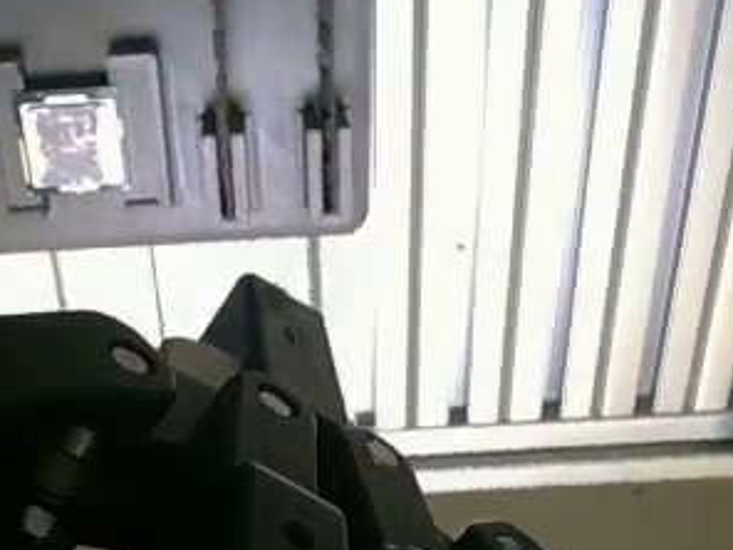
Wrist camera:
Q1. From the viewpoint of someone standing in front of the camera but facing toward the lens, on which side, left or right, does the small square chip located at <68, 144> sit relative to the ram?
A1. Right.

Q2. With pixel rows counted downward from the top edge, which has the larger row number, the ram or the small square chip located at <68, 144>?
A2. The small square chip.

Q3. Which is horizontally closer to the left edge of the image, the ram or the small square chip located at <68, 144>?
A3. The small square chip.

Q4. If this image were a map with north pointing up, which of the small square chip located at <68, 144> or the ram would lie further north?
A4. The ram.

